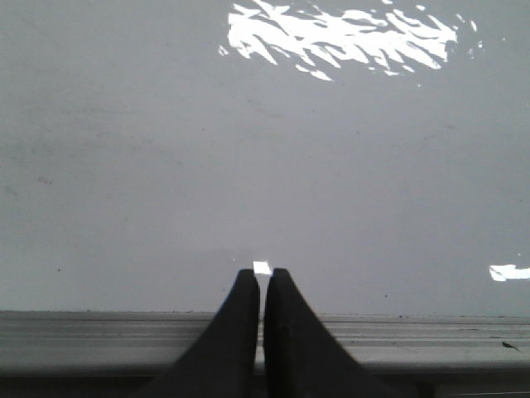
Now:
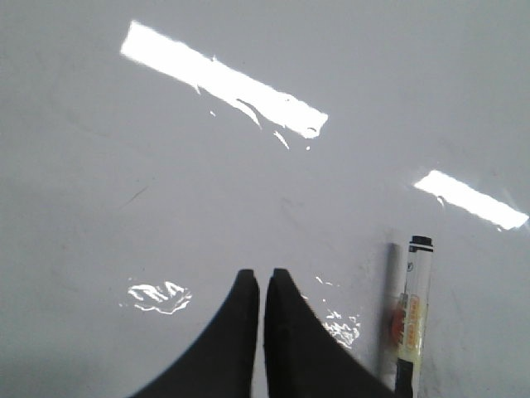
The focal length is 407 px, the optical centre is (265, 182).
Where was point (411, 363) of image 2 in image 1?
out of view
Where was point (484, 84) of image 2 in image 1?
out of view
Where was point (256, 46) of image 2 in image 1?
out of view
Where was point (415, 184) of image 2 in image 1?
out of view
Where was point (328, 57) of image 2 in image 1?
out of view
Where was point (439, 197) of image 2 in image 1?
out of view
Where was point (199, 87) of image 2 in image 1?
out of view
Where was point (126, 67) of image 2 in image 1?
out of view
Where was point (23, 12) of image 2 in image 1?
out of view
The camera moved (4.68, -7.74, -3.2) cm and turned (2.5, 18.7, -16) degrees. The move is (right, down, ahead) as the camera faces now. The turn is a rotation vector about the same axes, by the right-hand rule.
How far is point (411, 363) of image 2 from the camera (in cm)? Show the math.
Same point in image 1: out of view, so can't triangulate
Depth by eye ≈ 27.6 cm
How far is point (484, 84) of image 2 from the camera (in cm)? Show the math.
Same point in image 1: out of view, so can't triangulate
Depth by eye ≈ 36.9 cm
